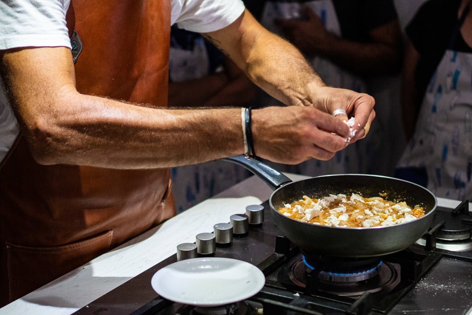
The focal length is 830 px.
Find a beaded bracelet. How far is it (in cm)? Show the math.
Position in the image: (247, 132)
Opposite edges: (244, 107), (250, 157)
Span in pixels = √((250 - 244)² + (157 - 107)²) = 50 px
Actual span ≈ 7.8 cm
Distance = focal length · actual span / span in pixels = 830 · 7.8 / 50 = 129.5 cm
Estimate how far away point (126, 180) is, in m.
1.57
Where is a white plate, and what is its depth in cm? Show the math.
Position in the image: (208, 281)
Opposite edges: (150, 282), (264, 279)
Span in pixels = √((264 - 150)² + (282 - 279)²) = 114 px
Actual span ≈ 16.5 cm
Distance = focal length · actual span / span in pixels = 830 · 16.5 / 114 = 120.1 cm
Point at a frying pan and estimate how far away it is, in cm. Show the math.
Position in the image: (345, 234)
Opposite edges: (224, 159), (428, 227)
Span in pixels = √((428 - 224)² + (227 - 159)²) = 215 px
Actual span ≈ 32.7 cm
Distance = focal length · actual span / span in pixels = 830 · 32.7 / 215 = 126.2 cm
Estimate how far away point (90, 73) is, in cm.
147.6
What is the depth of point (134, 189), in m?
1.59
